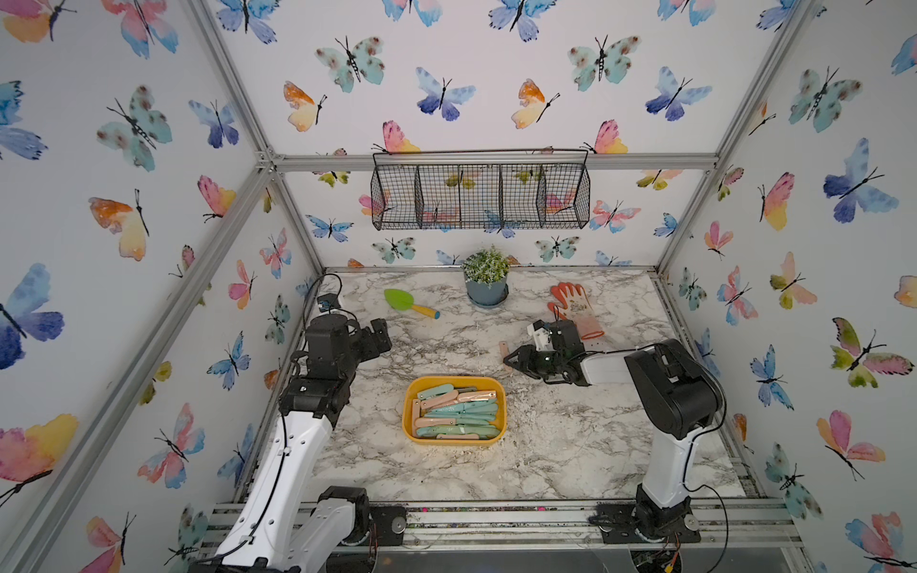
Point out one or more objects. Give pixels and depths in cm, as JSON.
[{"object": "aluminium front rail", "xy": [477, 524], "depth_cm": 76.7}, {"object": "potted green plant", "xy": [486, 270], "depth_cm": 101.0}, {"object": "green yellow toy trowel", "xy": [401, 299], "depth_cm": 116.1}]
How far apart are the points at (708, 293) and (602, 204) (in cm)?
39.8
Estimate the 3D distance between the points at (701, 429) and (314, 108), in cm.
103.9
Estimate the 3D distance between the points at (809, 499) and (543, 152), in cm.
96.4
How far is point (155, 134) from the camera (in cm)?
65.7
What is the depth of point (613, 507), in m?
0.769
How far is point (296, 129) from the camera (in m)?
0.904
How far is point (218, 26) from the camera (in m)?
0.738
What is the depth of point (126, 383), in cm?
53.3
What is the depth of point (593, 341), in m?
1.050
